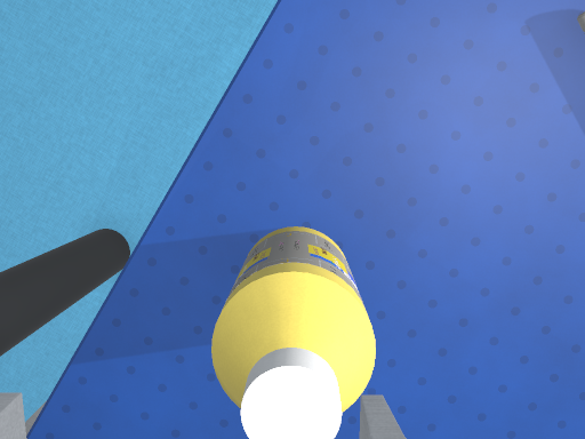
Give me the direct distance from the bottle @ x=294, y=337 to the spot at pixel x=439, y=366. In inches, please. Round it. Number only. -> 7
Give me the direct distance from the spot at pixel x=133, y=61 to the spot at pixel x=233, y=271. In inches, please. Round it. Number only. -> 29
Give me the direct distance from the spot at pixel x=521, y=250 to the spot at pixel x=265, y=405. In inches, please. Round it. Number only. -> 8
